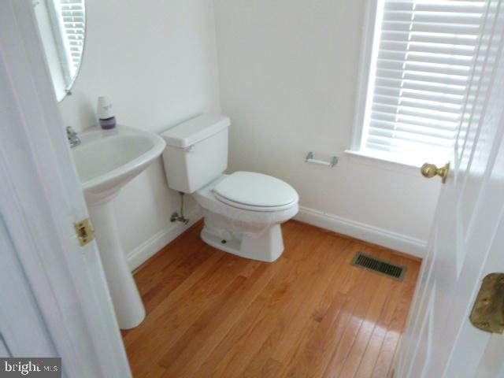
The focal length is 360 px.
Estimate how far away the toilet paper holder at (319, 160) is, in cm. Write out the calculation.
Edges: (305, 156), (338, 162)
True span: about 19.8 cm
Span in pixels = sqrt((338 - 305)^2 + (162 - 156)^2) = 34 px
Depth = focal length * true span / span in pixels = 360 * 19.8 / 34 = 209.6 cm
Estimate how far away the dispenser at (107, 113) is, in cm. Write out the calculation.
Edges: (102, 96), (109, 129)
True span: about 15.1 cm
Span in pixels = sqrt((109 - 102)^2 + (129 - 96)^2) = 34 px
Depth = focal length * true span / span in pixels = 360 * 15.1 / 34 = 159.9 cm
